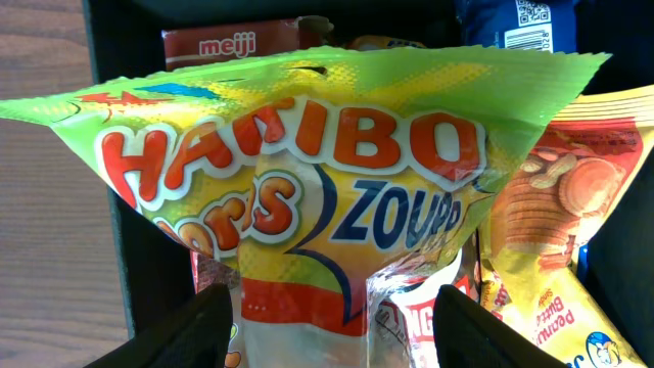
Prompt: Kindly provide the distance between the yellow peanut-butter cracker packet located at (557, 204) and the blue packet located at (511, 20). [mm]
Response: 73

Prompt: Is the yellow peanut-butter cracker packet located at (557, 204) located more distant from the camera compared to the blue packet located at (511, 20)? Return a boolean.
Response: false

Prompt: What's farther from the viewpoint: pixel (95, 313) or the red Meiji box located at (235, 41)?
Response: pixel (95, 313)

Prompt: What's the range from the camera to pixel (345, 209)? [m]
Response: 0.078

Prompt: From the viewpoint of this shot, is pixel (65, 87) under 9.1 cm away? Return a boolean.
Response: false

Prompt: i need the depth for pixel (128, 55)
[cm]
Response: 12.2

